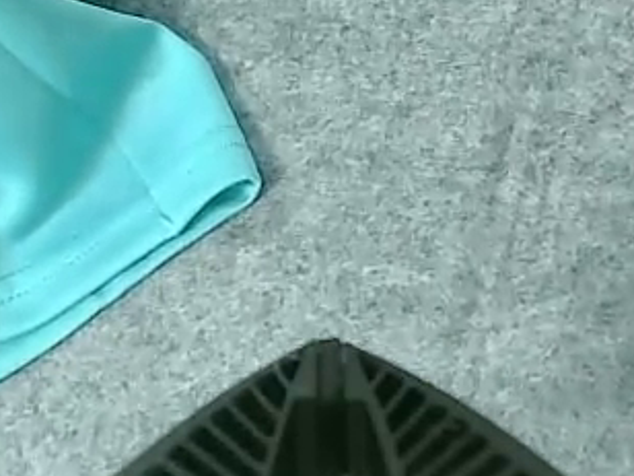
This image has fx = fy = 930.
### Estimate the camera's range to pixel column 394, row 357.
Around 23.1cm.

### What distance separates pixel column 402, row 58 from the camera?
Around 24.6cm.

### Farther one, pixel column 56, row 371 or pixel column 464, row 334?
Pixel column 56, row 371.

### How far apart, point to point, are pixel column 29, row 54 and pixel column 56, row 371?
Around 8.6cm.

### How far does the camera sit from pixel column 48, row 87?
Around 24.5cm.

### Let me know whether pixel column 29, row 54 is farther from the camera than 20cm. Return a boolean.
True

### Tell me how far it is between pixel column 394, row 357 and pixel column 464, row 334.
Around 1.8cm.

